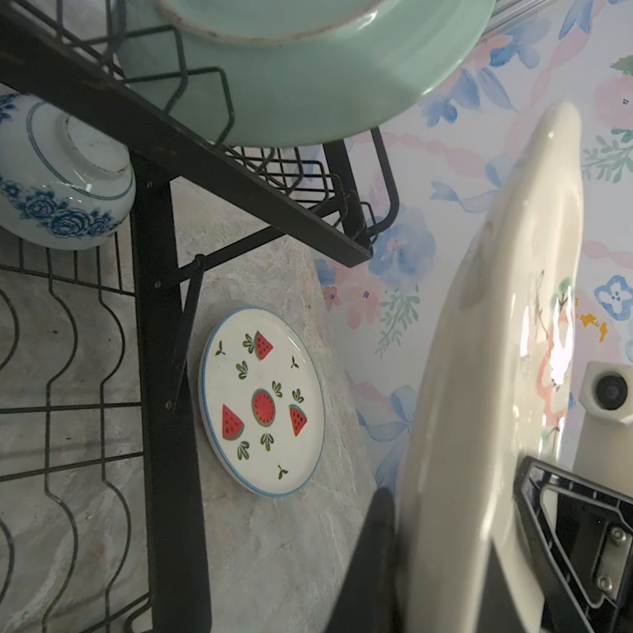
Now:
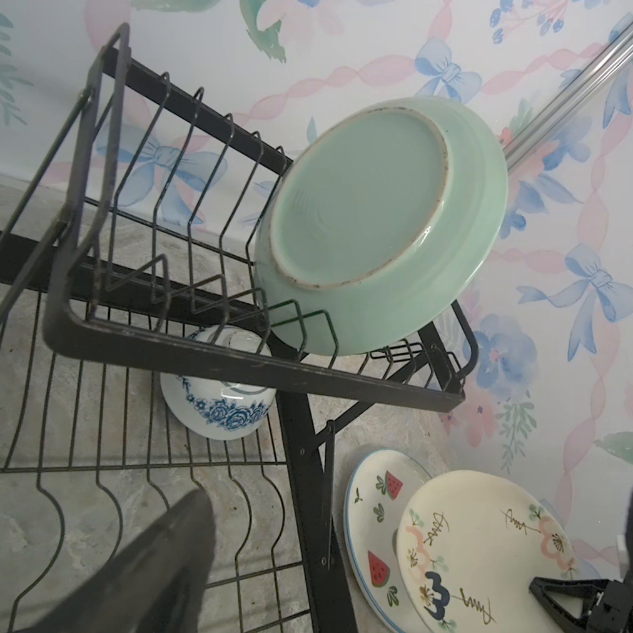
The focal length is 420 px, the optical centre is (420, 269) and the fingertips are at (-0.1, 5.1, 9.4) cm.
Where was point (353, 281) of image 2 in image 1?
[269, 41]
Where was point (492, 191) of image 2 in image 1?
out of view
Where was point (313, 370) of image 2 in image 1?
[189, 135]
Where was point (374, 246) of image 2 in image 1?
[306, 8]
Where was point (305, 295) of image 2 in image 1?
[194, 41]
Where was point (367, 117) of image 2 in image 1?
out of view
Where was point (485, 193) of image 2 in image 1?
out of view
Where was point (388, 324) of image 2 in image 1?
[313, 112]
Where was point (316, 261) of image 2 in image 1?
[215, 5]
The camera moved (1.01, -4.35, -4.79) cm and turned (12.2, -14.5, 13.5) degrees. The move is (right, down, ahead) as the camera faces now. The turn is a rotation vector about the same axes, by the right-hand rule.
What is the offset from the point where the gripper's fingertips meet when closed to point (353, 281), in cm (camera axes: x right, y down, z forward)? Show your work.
Same point in image 1: (269, 41)
Lens distortion: small, but non-square pixels can throw off triangulation
Depth by eye ≈ 24.1 cm
Right of the camera = (x − centre x) × depth ÷ focal length = (353 − 420) × 24.1 ÷ 420 = -3.8 cm
Down from the camera = (y − centre y) × depth ÷ focal length = (281 − 269) × 24.1 ÷ 420 = 0.7 cm
From the fingertips = (right, down, depth) − fingertips = (-3.8, 0.7, 24.1) − (-0.1, 5.1, 9.4) = (-3.7, -4.4, 14.7) cm
Between the fingers? no
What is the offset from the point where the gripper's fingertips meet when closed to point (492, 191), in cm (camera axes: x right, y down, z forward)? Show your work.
Same point in image 1: out of view, so can't triangulate
Depth by eye ≈ 25.1 cm
Right of the camera ≈ 4.3 cm
Down from the camera ≈ -4.4 cm
From the fingertips = (right, down, depth) − fingertips = (4.3, -4.4, 25.1) − (-0.1, 5.1, 9.4) = (4.4, -9.5, 15.7) cm
Between the fingers? no
